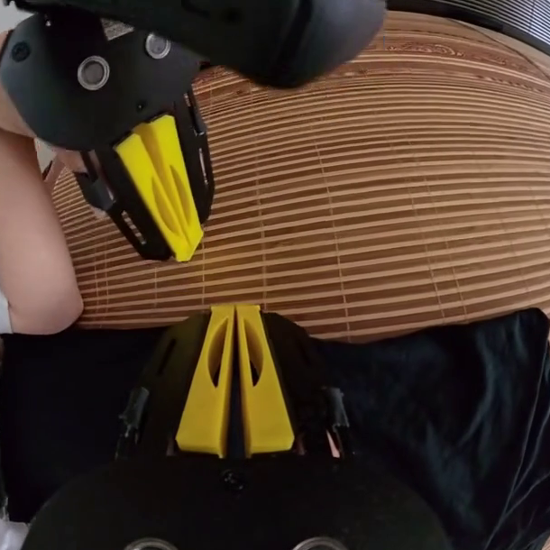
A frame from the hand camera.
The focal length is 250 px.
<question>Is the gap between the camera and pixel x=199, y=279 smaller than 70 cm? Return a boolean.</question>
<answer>True</answer>
